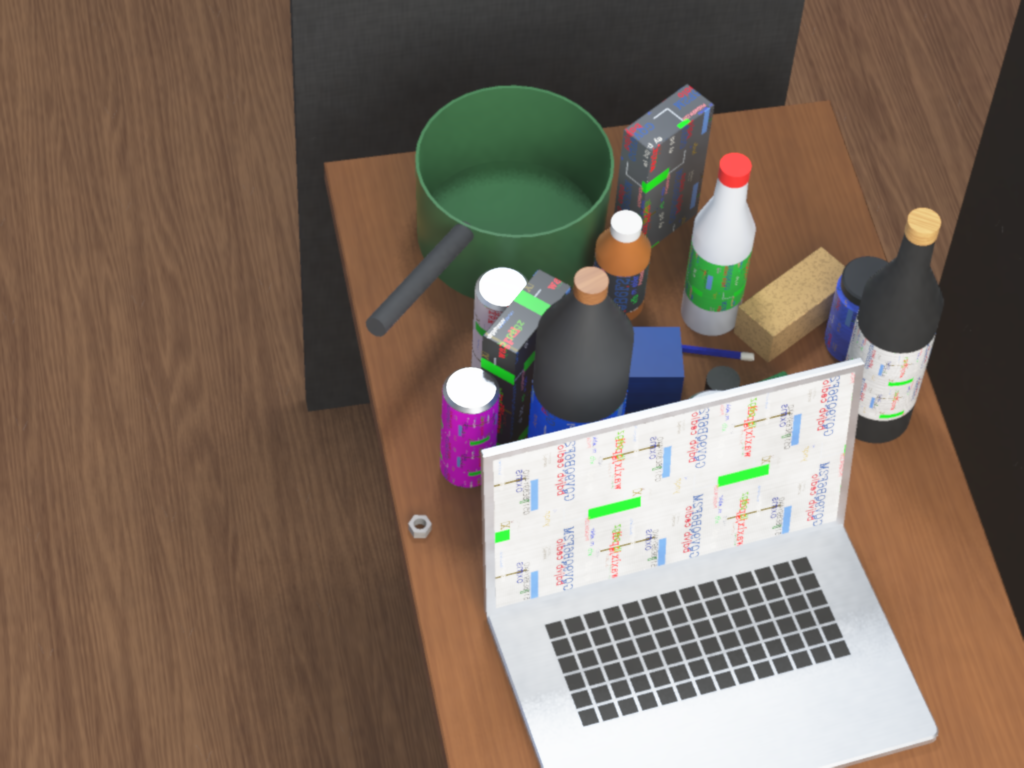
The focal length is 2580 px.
Q: How far from the camera would you say the bottle seen at (897, 332) is? Answer in cm. Round it. Write numbers in words.
A: two hundred forty centimetres
Q: How far from the camera would you say the spot at pixel (342, 683) is? Answer in cm. Round it. Write numbers in words.
A: three hundred twelve centimetres
Q: How far from the camera would you say the box seen at (665, 163) is? Answer in cm. Round it. Write numbers in words.
A: two hundred fifty-seven centimetres
Q: How far from the camera would you say the laptop seen at (690, 589) is? Answer in cm. Round it. Write numbers in words.
A: two hundred forty-three centimetres
Q: How far from the camera would you say the spot at pixel (214, 164) is? Answer in cm. Round it. Write numbers in words.
A: three hundred fifty-eight centimetres
Q: How far from the camera would you say the spot at pixel (1002, 192) is? Answer in cm. Round it. Write numbers in words.
A: two hundred eighty-nine centimetres
Q: What's the length of the vector from the box seen at (665, 163) to the laptop seen at (690, 589)? Answer in cm. Round it. Write numbers in words.
A: forty-four centimetres
Q: Work out how far the spot at pixel (706, 585) is from the camera's viewpoint. Answer in cm. Round it. Write numbers in words.
A: two hundred forty-three centimetres
